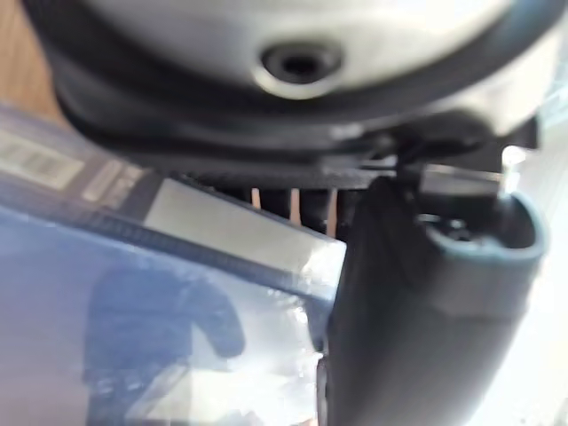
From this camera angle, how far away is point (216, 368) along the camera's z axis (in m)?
0.103

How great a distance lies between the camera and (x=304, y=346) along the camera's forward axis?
0.098 m

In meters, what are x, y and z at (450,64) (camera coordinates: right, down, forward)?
(0.024, -0.026, 0.041)

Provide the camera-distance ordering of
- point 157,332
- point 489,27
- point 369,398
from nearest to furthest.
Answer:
1. point 489,27
2. point 369,398
3. point 157,332

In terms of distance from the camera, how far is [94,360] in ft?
0.300

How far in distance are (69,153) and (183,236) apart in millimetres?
37

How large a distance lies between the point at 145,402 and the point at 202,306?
0.057m

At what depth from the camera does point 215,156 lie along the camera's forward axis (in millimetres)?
58

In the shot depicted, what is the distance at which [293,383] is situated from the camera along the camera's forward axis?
11.4cm

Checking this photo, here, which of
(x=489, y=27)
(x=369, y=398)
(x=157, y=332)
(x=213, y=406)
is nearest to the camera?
(x=489, y=27)

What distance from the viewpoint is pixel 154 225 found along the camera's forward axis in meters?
0.074

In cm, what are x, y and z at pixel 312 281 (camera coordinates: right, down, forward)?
(0.6, 1.8, 9.0)

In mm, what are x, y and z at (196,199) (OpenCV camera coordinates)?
(-30, -10, 80)

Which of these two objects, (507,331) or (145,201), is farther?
(145,201)

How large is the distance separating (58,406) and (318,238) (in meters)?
0.114

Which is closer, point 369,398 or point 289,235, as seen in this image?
point 369,398

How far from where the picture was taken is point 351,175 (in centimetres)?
6.1

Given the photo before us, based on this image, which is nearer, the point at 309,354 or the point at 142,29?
the point at 142,29

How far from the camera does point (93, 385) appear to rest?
96 mm

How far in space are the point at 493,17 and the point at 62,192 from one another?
96 millimetres

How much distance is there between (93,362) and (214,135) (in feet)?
0.306

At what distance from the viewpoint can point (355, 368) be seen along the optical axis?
2.53 inches

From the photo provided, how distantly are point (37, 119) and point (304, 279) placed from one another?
0.090 meters
